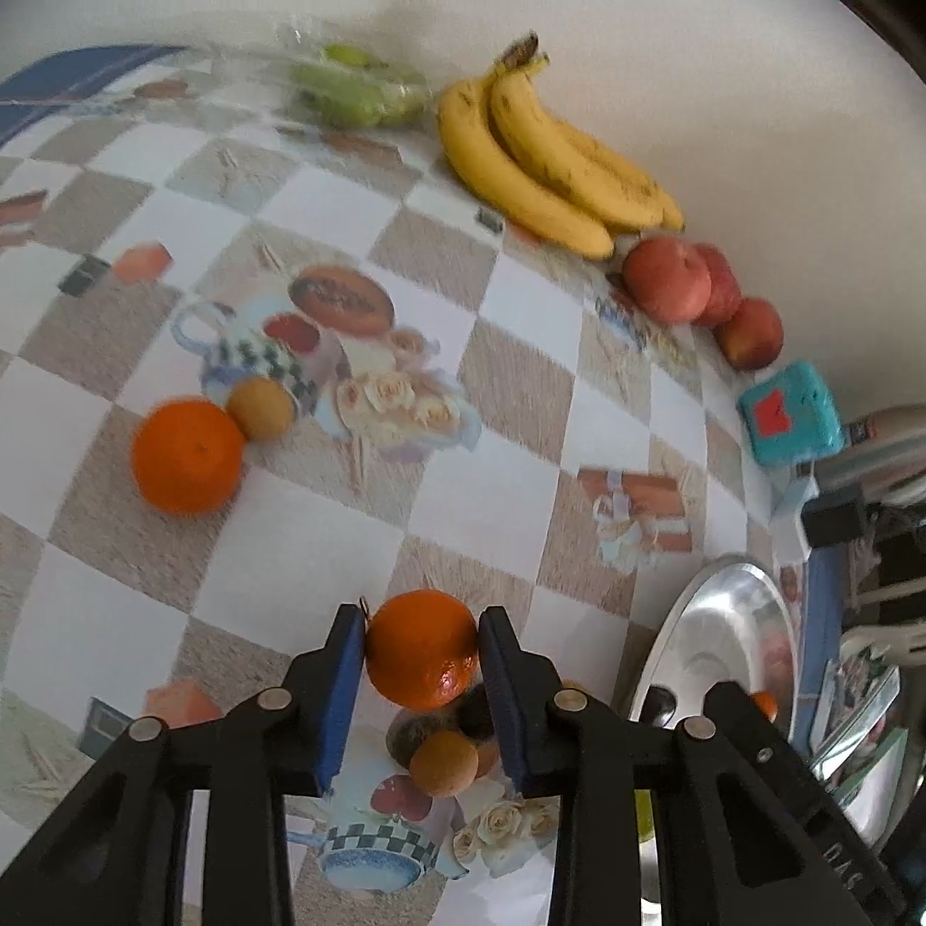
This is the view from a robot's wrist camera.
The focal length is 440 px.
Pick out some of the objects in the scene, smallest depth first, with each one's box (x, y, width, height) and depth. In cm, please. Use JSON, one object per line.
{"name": "small light brown ball", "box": [409, 730, 70, 68], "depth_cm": 13.8}
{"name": "small light brown ball", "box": [226, 376, 70, 66], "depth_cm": 14.6}
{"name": "yellow banana bunch", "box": [438, 63, 176, 196], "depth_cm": 22.2}
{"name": "silver metal bowl", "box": [629, 556, 169, 366], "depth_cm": 24.3}
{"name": "red peach", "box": [622, 236, 90, 89], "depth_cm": 25.1}
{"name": "yellow banana bunch", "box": [556, 120, 129, 112], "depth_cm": 25.8}
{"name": "red peach", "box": [692, 244, 50, 84], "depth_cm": 28.5}
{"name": "red peach", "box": [714, 297, 70, 73], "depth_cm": 30.5}

